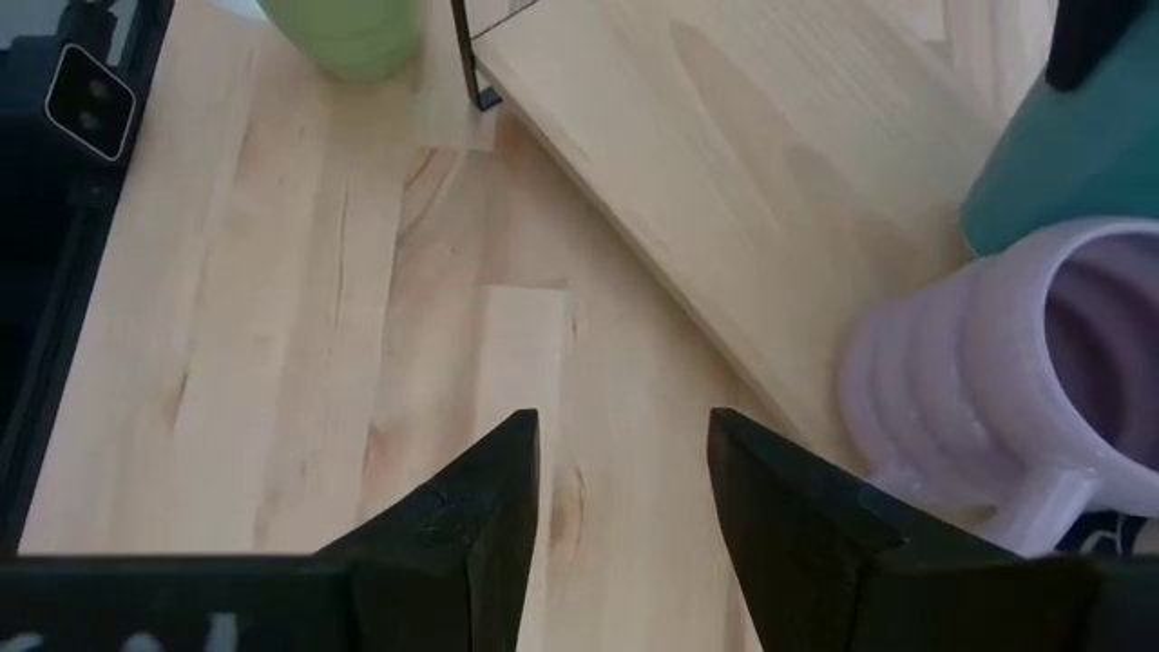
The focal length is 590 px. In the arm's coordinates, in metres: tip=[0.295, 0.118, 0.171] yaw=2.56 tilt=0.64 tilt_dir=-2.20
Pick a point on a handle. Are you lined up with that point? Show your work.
Handle: at (1036, 517)
Spot straight below the gripper: (583, 472)
Error right in the picture ≈ 0.116 m
Error up in the picture ≈ -0.017 m
Picture right, in the arm's axes = (cos(yaw), sin(yaw)) = (cos(2.56), sin(2.56)) = (-0.836, 0.549)
Picture up, in the arm's axes = (-sin(yaw), cos(yaw)) = (-0.549, -0.836)
Move = error right × picture right + error up × picture up = 0.116 × (-0.836, 0.549) + (-0.017) × (-0.549, -0.836) = (-0.088, 0.078) m
Target = tip + move = (0.295, 0.118) + (-0.088, 0.078) = (0.207, 0.196) m
Length of the move = √((-0.088)² + 0.078²) = 0.118 m
Lined up (within 0.02 m)? 0.118 ≥ 0.02, so no
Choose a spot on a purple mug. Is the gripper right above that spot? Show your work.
Purple mug: at (1000, 368)
Spot straight below the gripper: (583, 472)
Error right in the picture ≈ 0.112 m
Error up in the picture ≈ 0.023 m
Picture right, in the arm's axes = (cos(yaw), sin(yaw)) = (cos(2.56), sin(2.56)) = (-0.836, 0.549)
Picture up, in the arm's axes = (-sin(yaw), cos(yaw)) = (-0.549, -0.836)
Move = error right × picture right + error up × picture up = 0.112 × (-0.836, 0.549) + 0.023 × (-0.549, -0.836) = (-0.106, 0.042) m
Target = tip + move = (0.295, 0.118) + (-0.106, 0.042) = (0.189, 0.160) m
Length of the move = √((-0.106)² + 0.042²) = 0.114 m
Lined up (within 0.02 m)? 0.114 ≥ 0.02, so no
